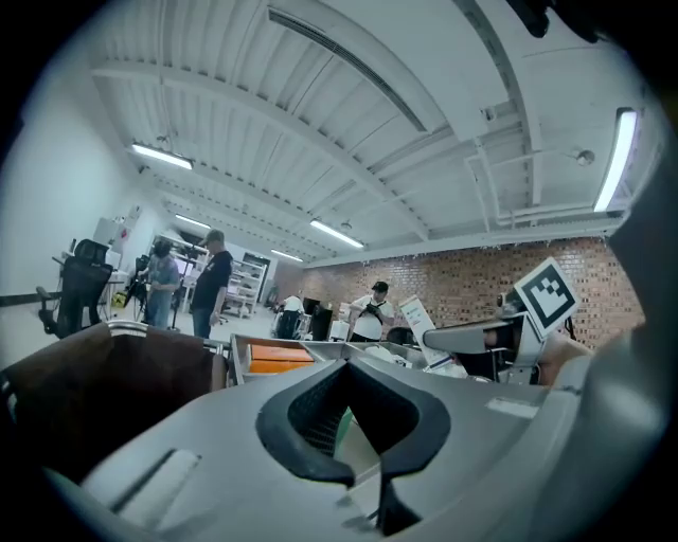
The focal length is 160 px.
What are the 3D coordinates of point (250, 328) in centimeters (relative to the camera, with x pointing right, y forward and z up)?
(-235.2, 371.1, -150.3)

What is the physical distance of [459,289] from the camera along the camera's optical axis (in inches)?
82.69

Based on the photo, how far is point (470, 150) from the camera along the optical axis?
1102 millimetres

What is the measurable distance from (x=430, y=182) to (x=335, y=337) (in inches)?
118.70

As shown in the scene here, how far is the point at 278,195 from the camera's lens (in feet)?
8.835

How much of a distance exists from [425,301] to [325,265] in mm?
3193

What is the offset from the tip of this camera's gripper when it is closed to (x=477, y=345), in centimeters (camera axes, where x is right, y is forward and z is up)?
(14.0, 2.3, -2.8)

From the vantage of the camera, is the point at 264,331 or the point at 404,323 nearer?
the point at 404,323

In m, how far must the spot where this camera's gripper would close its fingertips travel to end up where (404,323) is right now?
2.934

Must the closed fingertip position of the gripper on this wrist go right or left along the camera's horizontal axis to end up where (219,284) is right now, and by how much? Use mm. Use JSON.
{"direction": "left", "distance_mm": 1152}

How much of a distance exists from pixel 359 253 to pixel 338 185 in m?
2.005

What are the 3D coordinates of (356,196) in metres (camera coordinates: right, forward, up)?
(0.242, 2.337, 1.165)

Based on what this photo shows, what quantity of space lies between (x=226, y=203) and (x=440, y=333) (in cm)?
457.5

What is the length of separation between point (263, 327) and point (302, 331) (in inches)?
48.43

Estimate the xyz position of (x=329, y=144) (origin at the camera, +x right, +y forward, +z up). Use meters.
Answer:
(-0.118, 1.462, 1.376)

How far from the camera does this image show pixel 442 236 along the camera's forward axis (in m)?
2.536

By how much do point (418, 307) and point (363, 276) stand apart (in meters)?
3.514

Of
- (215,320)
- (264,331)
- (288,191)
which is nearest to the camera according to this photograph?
(215,320)

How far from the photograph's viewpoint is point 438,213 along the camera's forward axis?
2.192 meters

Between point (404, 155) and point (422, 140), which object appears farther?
point (404, 155)

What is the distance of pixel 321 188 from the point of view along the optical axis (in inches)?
91.94

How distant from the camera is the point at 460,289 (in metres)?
2.089

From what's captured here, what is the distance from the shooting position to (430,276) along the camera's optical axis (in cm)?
253.6

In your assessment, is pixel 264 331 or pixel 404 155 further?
pixel 264 331

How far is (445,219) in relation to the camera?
7.455 feet

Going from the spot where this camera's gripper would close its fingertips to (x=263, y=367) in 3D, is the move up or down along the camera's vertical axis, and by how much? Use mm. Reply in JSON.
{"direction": "down", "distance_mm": 152}

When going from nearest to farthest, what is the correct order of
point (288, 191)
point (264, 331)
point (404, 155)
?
point (404, 155), point (288, 191), point (264, 331)
